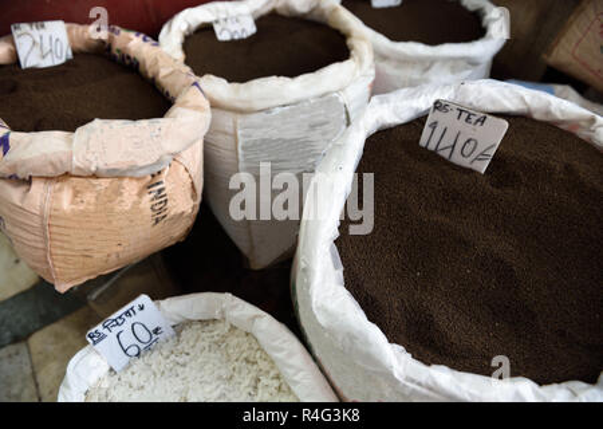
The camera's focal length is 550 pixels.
The distance from the camera to the price tag @ (462,134) comes out to 816 millimeters.
Checking the point at (311,283) against the sack of white rice @ (207,359), the farther from the camera turns out to be the sack of white rice @ (207,359).
The range from the camera to the white woven sack @ (235,317) is 878 millimeters.
A straight line from the price tag @ (462,134) to the white woven sack @ (235,317) would be 451 millimeters long.
The point at (378,162) lies at roughly 857 millimeters from the camera.
